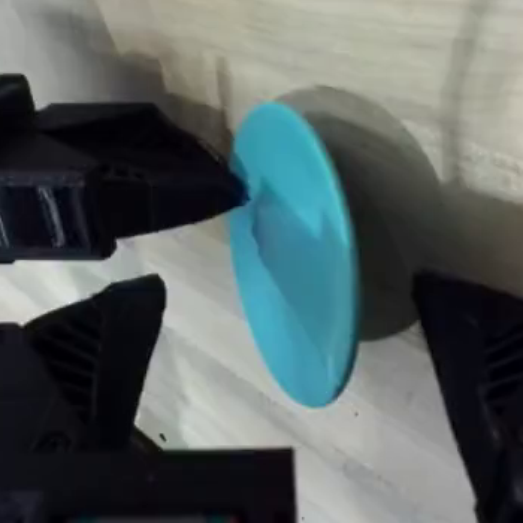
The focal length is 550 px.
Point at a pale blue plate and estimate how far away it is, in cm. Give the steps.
Position in the image: (293, 233)
Endpoints: (269, 103), (320, 405)
Size in pixels = sqrt((320 - 269)**2 + (405 - 103)**2) = 306 px
True size ~ 10.9 cm
Depth = focal length * true size / size in pixels = 550 * 10.9 / 306 = 19.6 cm
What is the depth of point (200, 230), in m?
0.285
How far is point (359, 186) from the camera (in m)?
0.207
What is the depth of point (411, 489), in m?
0.264
